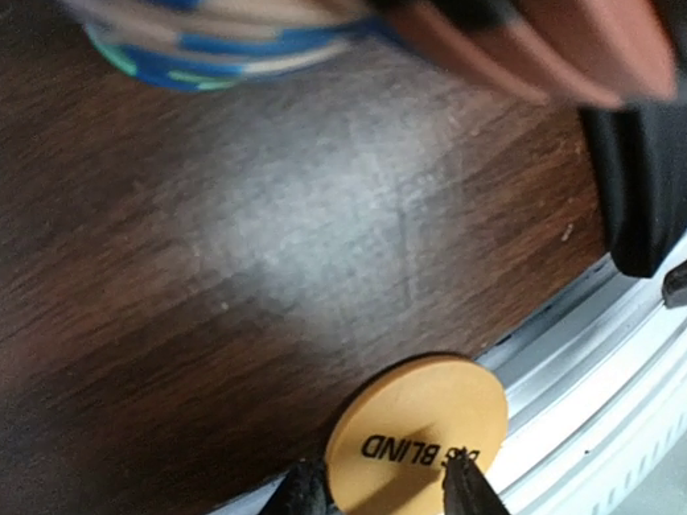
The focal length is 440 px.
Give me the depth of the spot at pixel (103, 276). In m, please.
Maybe 0.064 metres.

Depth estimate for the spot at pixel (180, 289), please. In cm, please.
Estimated at 6.9 centimetres.

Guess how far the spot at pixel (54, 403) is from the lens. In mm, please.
Close to 65 millimetres.

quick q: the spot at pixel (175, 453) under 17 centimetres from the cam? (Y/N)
Y

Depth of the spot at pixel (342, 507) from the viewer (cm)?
Around 9.1 centimetres.

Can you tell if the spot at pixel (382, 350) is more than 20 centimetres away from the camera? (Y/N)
N

